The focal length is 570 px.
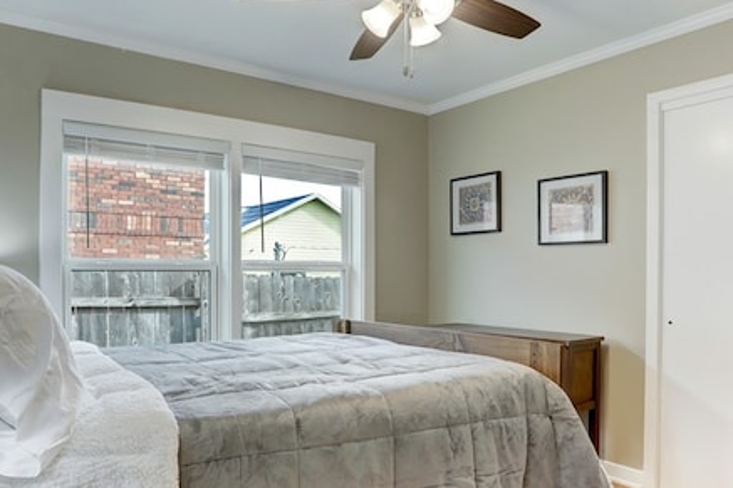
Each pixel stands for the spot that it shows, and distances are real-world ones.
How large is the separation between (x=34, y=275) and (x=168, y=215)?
0.80 m

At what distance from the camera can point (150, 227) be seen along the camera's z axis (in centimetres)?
324

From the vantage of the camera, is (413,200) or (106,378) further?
(413,200)

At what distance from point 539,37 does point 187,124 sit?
79.2 inches

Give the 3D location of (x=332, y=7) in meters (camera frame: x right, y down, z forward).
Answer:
(-0.17, -1.13, 2.80)

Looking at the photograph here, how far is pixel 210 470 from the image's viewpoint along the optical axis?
131cm

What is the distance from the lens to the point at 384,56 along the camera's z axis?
11.2ft

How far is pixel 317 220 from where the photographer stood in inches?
157

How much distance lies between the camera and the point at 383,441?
1582mm

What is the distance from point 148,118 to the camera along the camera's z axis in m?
3.16

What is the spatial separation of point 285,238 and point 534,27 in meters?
2.10

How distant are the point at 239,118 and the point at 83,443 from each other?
261 cm

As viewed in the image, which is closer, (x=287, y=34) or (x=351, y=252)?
(x=287, y=34)

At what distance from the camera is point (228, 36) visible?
3.10 m

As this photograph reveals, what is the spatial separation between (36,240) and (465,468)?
2.38 metres

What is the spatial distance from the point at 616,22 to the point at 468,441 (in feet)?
7.66

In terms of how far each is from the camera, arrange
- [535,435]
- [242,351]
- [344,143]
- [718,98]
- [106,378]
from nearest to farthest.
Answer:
[106,378] → [535,435] → [242,351] → [718,98] → [344,143]

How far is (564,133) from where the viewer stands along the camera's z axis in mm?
3528

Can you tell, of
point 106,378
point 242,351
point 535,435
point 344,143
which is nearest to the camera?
point 106,378

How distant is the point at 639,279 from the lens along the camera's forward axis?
10.2ft

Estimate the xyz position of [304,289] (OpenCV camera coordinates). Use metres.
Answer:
(-0.43, 0.32, 3.90)

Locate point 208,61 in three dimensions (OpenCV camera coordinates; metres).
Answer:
(-0.94, -1.07, 3.39)

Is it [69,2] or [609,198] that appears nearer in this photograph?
[69,2]
